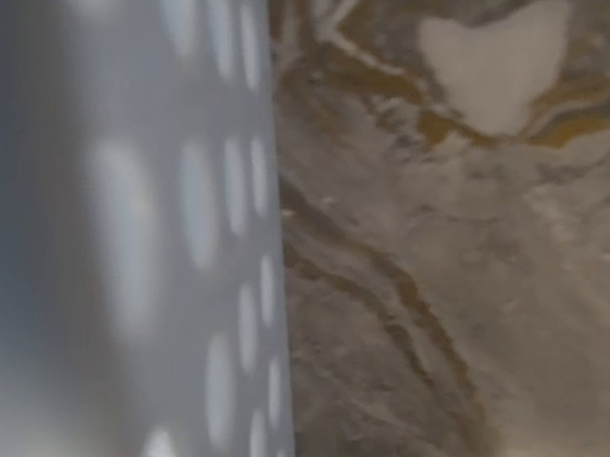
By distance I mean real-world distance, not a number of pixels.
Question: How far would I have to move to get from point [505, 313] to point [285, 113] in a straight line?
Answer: 50 millimetres

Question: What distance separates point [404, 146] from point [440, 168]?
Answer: 7 millimetres

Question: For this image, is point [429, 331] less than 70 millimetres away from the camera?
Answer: no

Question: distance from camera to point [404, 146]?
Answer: 91 millimetres

